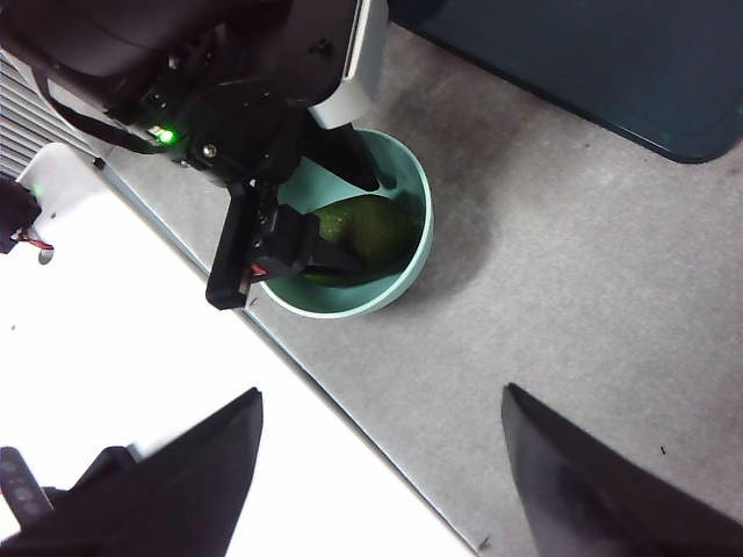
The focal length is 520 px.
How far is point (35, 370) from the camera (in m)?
0.438
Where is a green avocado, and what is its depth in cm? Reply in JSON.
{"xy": [369, 226], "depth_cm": 30.7}
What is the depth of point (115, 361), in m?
0.410
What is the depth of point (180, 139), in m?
0.206
